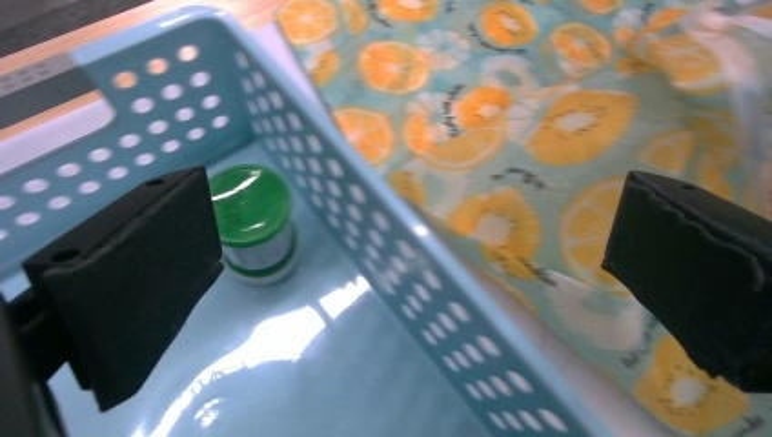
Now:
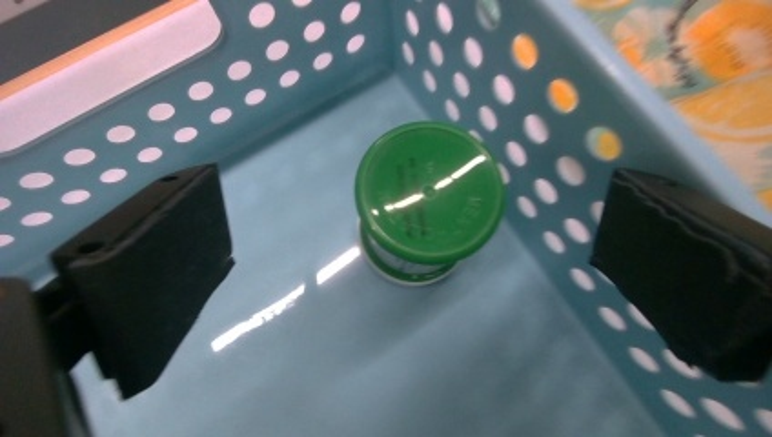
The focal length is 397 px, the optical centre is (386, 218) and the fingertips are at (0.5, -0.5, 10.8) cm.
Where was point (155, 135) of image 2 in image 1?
[64, 187]
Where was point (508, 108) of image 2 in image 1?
[321, 156]
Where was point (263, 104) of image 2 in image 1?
[152, 164]
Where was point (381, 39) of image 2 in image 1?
[240, 118]
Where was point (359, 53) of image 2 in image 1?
[225, 128]
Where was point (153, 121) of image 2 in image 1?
[62, 177]
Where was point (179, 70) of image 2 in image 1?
[81, 141]
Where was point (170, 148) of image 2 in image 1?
[77, 197]
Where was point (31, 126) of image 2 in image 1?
out of view
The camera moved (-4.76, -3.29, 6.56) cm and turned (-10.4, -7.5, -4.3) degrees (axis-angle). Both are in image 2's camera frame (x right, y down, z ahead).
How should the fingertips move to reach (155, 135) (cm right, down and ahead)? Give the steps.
Same point in image 1: (64, 187)
Lens distortion: small
Without the rotation = (64, 187) rotated by (10.4, 7.5, 4.3) degrees = (139, 98)
Disparity in y = 98 - 135 = -37 px
Pixels from centre = 98 - 218 = -120 px
Depth = (focal length * move down - pixels from centre * move ahead) / disparity = (397 * (-3.29) - (-120) * 6.56) / (-37) = (-1306.13 - (-787.2)) / (-37) = -518.93 / (-37) = 14.0 cm
Right of the camera = (x - centre x) * depth / focal length = (155 - 386) * 14.0 / 397 = -8.1 cm
Down from the camera = (y - centre y) * depth / focal length = (135 - 218) * 14.0 / 397 = -2.9 cm
Offset = (right, down, depth) - fingertips = (-8.1, -2.9, 14.0) - (0.5, -0.5, 10.8) = (-8.6, -2.4, 3.2) cm
If I closed now, would that point be between the fingertips? no
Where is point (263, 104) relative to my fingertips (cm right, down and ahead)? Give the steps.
Same point in image 1: (152, 164)
Lens distortion: small
Without the rotation = (152, 164) rotated by (10.4, 7.5, 4.3) degrees = (216, 79)
Disparity in x = 216 - 263 = -47 px
Pixels from centre = 216 - 386 = -170 px
Depth = (focal length * move right - pixels from centre * move ahead) / disparity = (397 * (-4.76) - (-170) * 6.56) / (-47) = (-1889.72 - (-1115.2)) / (-47) = -774.52 / (-47) = 16.5 cm
Right of the camera = (x - centre x) * depth / focal length = (263 - 386) * 16.5 / 397 = -5.1 cm
Down from the camera = (y - centre y) * depth / focal length = (104 - 218) * 16.5 / 397 = -4.7 cm
Offset = (right, down, depth) - fingertips = (-5.1, -4.7, 16.5) - (0.5, -0.5, 10.8) = (-5.6, -4.2, 5.7) cm
If I closed now, would that point be between the fingertips? no
